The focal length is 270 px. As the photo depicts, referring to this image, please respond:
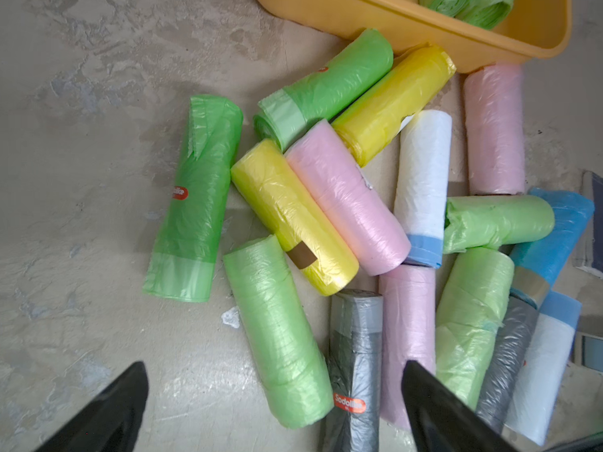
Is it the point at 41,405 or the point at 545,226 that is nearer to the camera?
the point at 41,405

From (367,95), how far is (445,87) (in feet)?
0.429

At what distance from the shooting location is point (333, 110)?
238mm

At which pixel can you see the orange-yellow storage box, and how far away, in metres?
(444,41), 0.264 metres

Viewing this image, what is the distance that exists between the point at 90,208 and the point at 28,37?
5.13 inches

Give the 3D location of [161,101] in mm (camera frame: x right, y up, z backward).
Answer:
(-119, 99, -214)

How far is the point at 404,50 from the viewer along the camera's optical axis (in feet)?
0.930

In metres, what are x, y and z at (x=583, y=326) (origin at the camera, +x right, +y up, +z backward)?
(0.367, -0.124, -0.393)

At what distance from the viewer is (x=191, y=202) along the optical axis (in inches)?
7.23

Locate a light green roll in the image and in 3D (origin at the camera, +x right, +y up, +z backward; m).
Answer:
(275,332), at (-0.021, -0.073, -0.198)

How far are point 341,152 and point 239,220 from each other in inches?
4.07

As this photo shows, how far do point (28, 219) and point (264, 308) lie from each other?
18.4 cm

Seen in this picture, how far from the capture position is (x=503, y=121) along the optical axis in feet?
0.996

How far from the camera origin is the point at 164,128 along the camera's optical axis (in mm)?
215

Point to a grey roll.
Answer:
(356, 361)

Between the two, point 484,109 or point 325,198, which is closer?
point 325,198

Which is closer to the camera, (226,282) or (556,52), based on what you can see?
(226,282)

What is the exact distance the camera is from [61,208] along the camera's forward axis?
0.608 feet

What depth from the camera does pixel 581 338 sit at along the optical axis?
1.221 feet

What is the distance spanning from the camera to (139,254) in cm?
20.4
